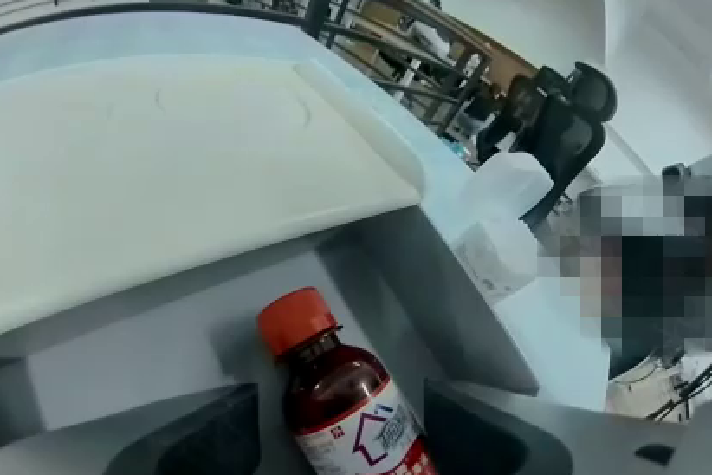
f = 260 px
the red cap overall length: 0.028 m
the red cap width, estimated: 0.019 m
